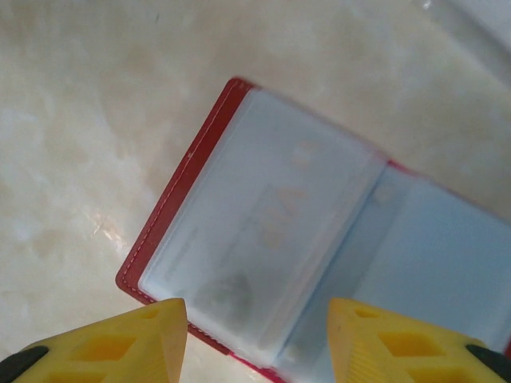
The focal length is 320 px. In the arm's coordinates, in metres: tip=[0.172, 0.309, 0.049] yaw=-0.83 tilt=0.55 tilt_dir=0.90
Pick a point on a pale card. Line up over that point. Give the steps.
Pale card: at (231, 255)
Where the gripper would land: (264, 291)
Error right in the image ≈ -0.013 m
Error up in the image ≈ 0.014 m
Image right, in the arm's axes = (cos(yaw), sin(yaw)) = (cos(-0.83), sin(-0.83)) = (0.675, -0.738)
Image up, in the arm's axes = (-sin(yaw), cos(yaw)) = (0.738, 0.675)
Move = error right × image right + error up × image up = -0.013 × (0.675, -0.738) + 0.014 × (0.738, 0.675) = (0.002, 0.019) m
Goal = tip + move = (0.172, 0.309) + (0.002, 0.019) = (0.174, 0.328) m
Distance to move = √(0.002² + 0.019²) = 0.019 m
Lined up before the move (within 0.02 m)? 0.019 < 0.02, so yes
